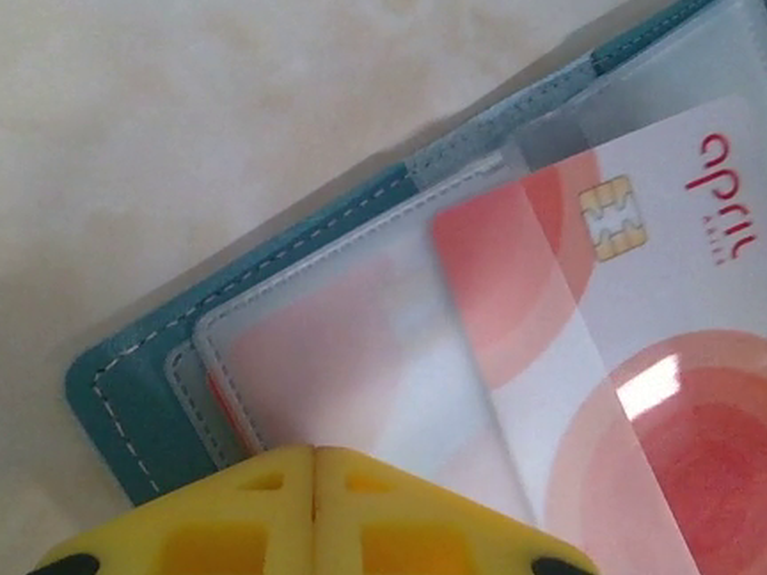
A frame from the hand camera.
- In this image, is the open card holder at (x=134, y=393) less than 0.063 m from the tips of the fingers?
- Yes
